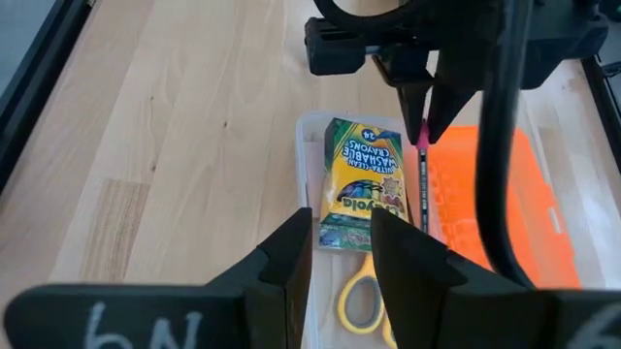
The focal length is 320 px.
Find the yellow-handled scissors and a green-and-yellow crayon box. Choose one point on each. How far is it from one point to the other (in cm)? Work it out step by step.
Yellow-handled scissors: at (365, 328), depth ~ 26.4 cm
Green-and-yellow crayon box: at (365, 178), depth ~ 27.6 cm
Offset across the image ~ 12.6 cm
Depth offset = 27.6 - 26.4 = 1.2 cm
Distance = sqrt(offset across the image**2 + depth offset**2) = sqrt(12.6**2 + 1.2**2) = 12.7 cm
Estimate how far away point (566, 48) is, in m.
0.14
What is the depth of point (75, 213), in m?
0.24
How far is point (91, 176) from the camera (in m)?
0.25
